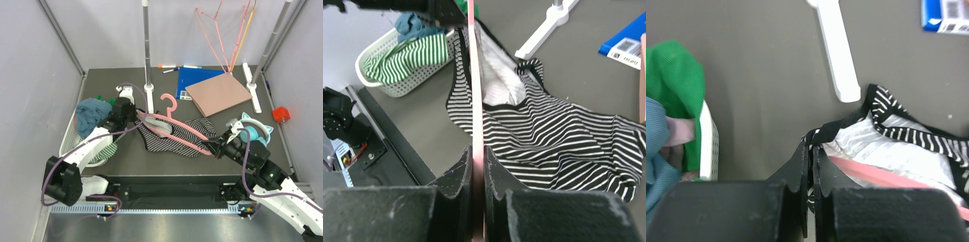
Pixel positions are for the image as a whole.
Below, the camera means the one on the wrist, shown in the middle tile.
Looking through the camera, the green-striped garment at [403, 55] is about 467mm away.
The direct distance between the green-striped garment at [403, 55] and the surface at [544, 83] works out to 336mm.
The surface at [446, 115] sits 486mm from the camera.
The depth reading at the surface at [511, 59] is 500mm.
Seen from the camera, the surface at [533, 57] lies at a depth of 501mm.
